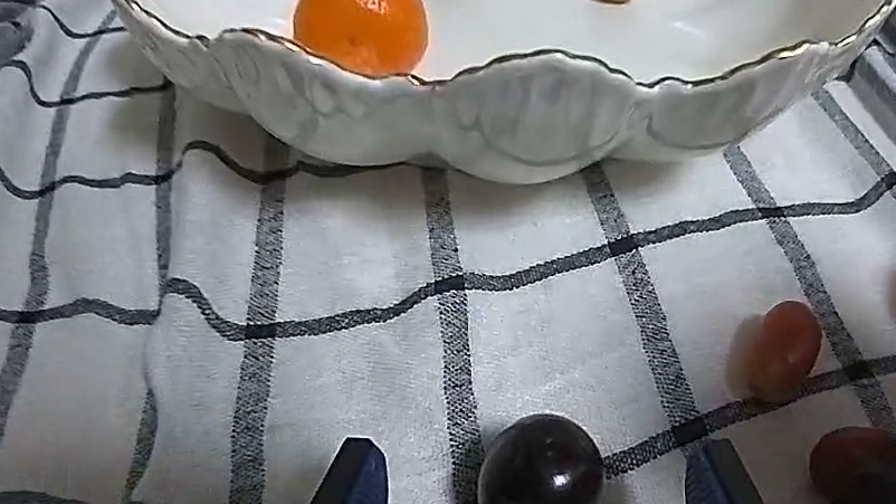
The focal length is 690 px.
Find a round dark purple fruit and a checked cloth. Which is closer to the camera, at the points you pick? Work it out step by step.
Round dark purple fruit: at (540, 483), depth: about 12.7 cm
Checked cloth: at (80, 331), depth: about 16.3 cm
Depths: 12.7 < 16.3
Answer: round dark purple fruit
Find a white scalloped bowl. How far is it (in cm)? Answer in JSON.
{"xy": [540, 79], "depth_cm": 13.3}
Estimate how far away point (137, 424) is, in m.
0.147
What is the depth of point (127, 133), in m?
0.221
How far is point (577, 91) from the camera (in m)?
0.137
